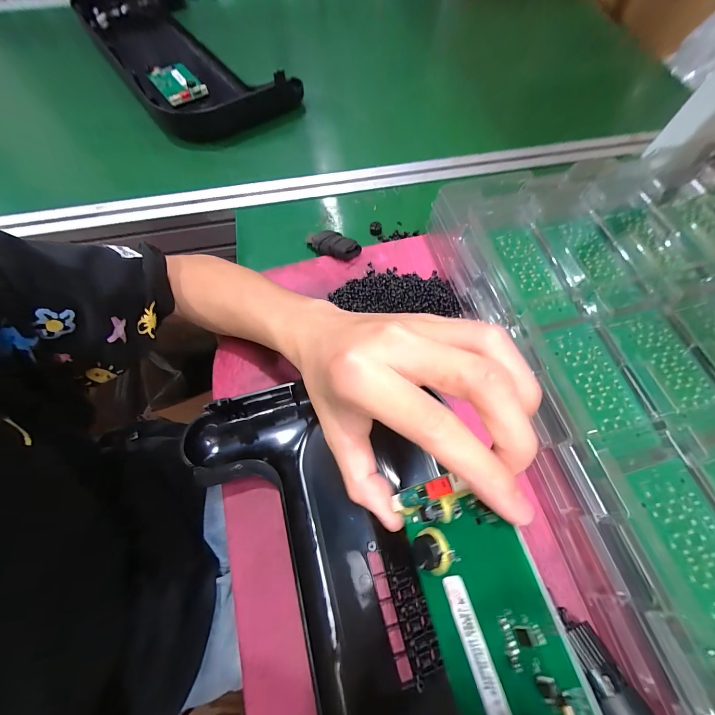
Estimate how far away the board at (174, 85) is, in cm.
52.2
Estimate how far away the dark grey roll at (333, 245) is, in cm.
35.1
